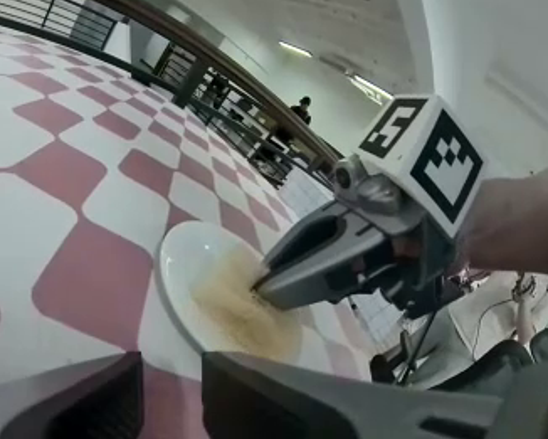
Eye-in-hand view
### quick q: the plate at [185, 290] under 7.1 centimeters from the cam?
nope

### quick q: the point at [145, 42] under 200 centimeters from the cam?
nope

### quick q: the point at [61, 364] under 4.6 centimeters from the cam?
nope

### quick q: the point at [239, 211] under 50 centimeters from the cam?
yep

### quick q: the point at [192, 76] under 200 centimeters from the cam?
yep

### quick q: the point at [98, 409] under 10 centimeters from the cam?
yep

